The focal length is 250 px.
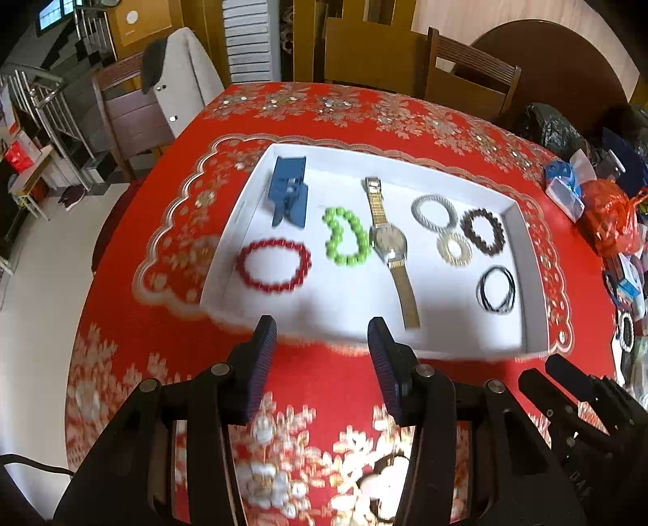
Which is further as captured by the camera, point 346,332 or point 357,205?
point 357,205

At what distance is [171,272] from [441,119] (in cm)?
53.6

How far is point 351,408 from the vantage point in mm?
177

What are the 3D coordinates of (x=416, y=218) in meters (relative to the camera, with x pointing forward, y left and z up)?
(0.264, -0.108, 0.052)

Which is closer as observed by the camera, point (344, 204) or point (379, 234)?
point (379, 234)

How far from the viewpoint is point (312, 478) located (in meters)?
0.146

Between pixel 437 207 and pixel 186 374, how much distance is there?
0.322 metres

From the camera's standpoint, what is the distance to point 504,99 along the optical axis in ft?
1.939

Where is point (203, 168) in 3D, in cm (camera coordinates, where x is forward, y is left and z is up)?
(29.7, 16.0, 13.2)

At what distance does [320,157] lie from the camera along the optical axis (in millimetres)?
278

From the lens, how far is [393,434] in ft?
0.544

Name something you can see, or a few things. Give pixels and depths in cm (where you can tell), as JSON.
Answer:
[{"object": "green bead bracelet", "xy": [347, 242]}, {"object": "gold watch", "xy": [390, 243], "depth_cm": 23.9}, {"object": "pale coil tie", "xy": [455, 249]}, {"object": "white tray", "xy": [531, 283], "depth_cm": 21.6}, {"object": "red bead bracelet", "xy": [274, 265]}, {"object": "blue tissue pack", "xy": [565, 192]}]

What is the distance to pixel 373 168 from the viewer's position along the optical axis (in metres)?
0.279

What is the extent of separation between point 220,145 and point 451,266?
0.352m

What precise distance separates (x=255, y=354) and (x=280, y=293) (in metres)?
0.132

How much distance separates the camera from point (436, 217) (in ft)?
0.883

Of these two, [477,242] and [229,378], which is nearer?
[229,378]

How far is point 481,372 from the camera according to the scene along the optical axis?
0.189m
